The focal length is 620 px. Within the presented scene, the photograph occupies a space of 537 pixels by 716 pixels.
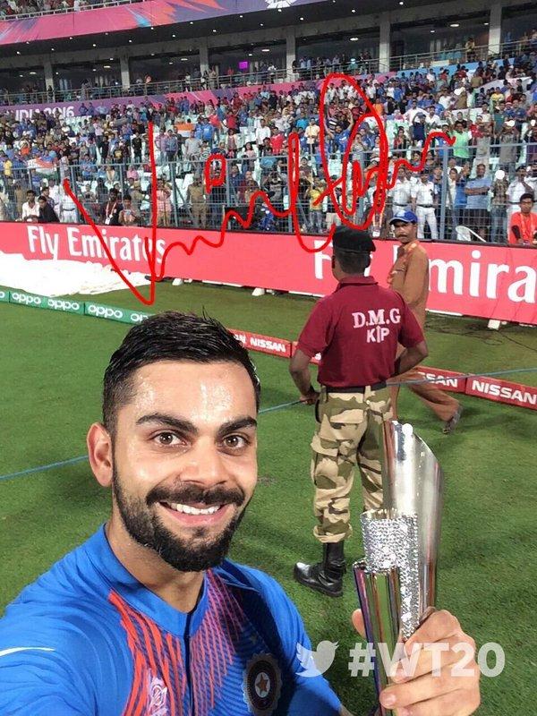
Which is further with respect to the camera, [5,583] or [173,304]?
[173,304]

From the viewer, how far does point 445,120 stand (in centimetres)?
1994

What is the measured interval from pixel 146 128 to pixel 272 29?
1305 cm

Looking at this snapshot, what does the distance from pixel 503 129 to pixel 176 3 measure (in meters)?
24.3

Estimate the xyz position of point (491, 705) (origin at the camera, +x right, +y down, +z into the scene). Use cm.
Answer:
(105, 164, 293)

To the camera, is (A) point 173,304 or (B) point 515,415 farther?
(A) point 173,304

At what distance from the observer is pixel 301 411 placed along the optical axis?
22.4ft

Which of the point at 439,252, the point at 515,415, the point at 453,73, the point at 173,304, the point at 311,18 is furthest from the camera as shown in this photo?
the point at 311,18

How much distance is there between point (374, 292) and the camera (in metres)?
3.86

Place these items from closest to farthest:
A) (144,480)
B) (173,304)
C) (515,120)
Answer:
(144,480)
(173,304)
(515,120)

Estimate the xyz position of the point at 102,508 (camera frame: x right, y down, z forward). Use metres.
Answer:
(-1.28, 1.16, 4.79)

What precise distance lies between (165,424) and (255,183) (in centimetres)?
1294

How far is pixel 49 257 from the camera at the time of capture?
16375mm

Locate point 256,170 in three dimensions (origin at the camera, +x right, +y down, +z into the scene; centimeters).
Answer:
(-26, -409, 1355)

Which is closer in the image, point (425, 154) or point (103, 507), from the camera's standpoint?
point (103, 507)

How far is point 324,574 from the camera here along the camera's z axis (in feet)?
12.6

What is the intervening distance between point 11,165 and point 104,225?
1297cm

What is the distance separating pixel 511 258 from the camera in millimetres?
9508

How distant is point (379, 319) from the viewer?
153 inches

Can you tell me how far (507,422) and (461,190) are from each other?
5838 mm

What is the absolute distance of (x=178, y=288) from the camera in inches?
555

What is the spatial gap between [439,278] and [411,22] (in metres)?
28.3

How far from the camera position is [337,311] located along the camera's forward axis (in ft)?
12.5
